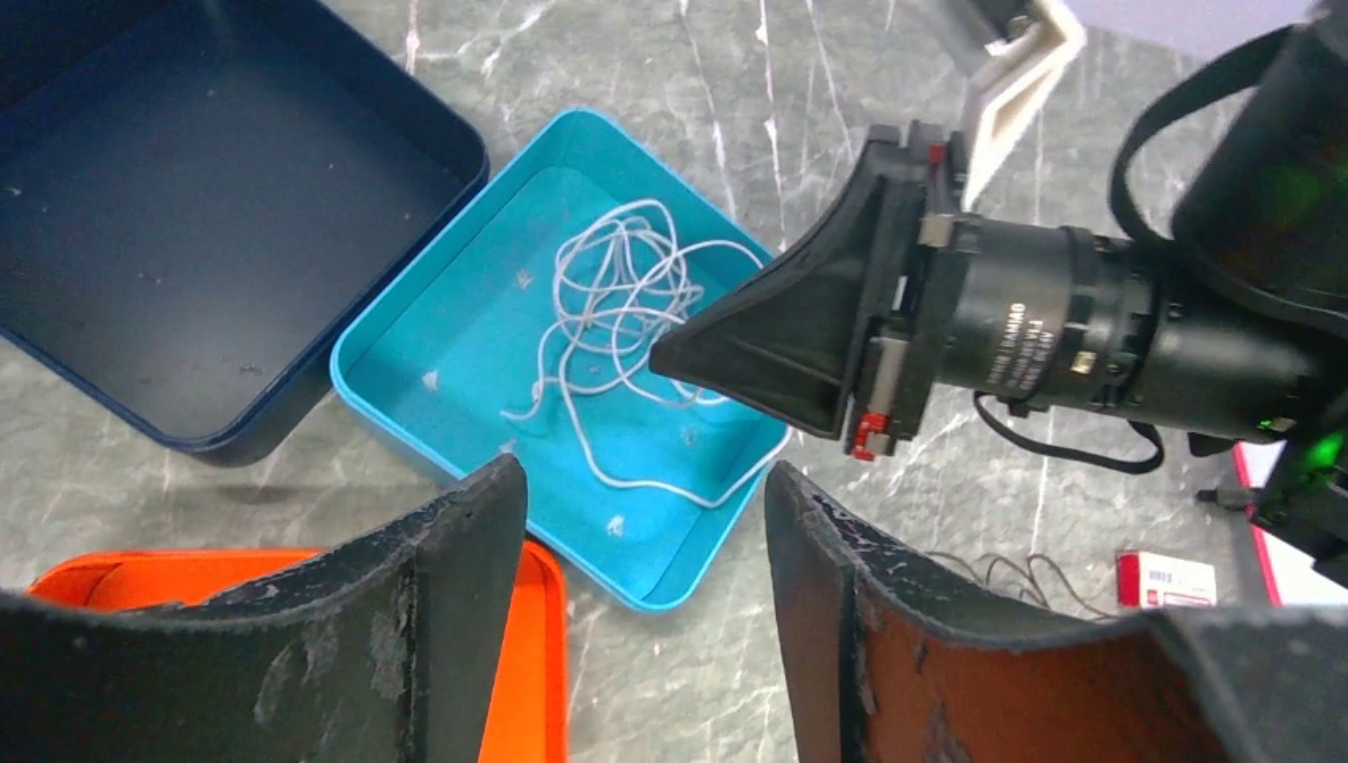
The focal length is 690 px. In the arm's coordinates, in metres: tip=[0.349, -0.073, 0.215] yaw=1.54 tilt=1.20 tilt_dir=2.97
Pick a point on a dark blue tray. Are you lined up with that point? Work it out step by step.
Dark blue tray: pixel (240, 167)
Spot straight below the gripper: (519, 533)
Offset right in the picture ≈ -0.148 m
Offset up in the picture ≈ 0.168 m
Picture right, in the arm's axes = (cos(yaw), sin(yaw)) = (cos(1.54), sin(1.54)) = (0.031, 1.000)
Picture up, in the arm's axes = (-sin(yaw), cos(yaw)) = (-1.000, 0.031)
Move = offset right × picture right + offset up × picture up = -0.148 × (0.031, 1.000) + 0.168 × (-1.000, 0.031) = (-0.173, -0.143) m
New position = tip + move = (0.349, -0.073) + (-0.173, -0.143) = (0.176, -0.216) m
Distance to move = √((-0.173)² + (-0.143)²) = 0.224 m
Lined up (within 0.02 m)? 0.224 ≥ 0.02, so no
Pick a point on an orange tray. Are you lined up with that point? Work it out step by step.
Orange tray: pixel (91, 573)
Spot straight below the gripper: (519, 533)
Offset right in the picture ≈ -0.157 m
Offset up in the picture ≈ -0.023 m
Picture right, in the arm's axes = (cos(yaw), sin(yaw)) = (cos(1.54), sin(1.54)) = (0.031, 1.000)
Picture up, in the arm's axes = (-sin(yaw), cos(yaw)) = (-1.000, 0.031)
Move = offset right × picture right + offset up × picture up = -0.157 × (0.031, 1.000) + (-0.023) × (-1.000, 0.031) = (0.018, -0.158) m
New position = tip + move = (0.349, -0.073) + (0.018, -0.158) = (0.367, -0.231) m
Distance to move = √(0.018² + (-0.158)²) = 0.159 m
Lined up (within 0.02 m)? 0.159 ≥ 0.02, so no
